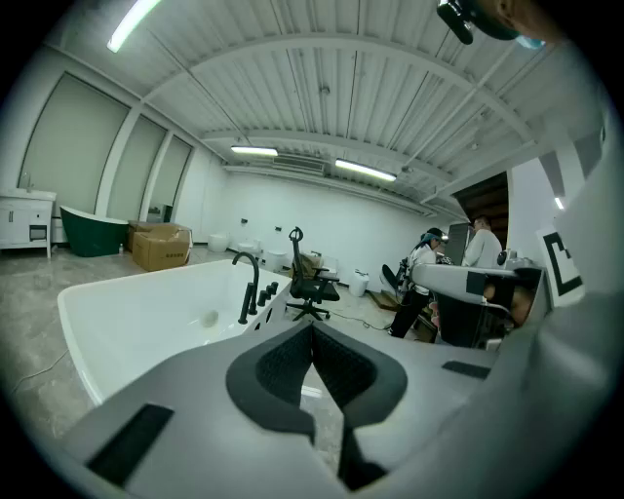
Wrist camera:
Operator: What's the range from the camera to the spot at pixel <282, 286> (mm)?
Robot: ~1226 mm
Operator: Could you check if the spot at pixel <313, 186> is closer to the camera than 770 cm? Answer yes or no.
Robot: yes
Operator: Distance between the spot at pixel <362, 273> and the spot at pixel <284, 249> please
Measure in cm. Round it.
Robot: ~219 cm
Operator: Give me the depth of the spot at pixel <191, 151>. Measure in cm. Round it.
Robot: ~267 cm
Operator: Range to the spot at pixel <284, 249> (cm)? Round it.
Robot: ~402 cm
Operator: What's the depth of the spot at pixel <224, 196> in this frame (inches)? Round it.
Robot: ~163 in
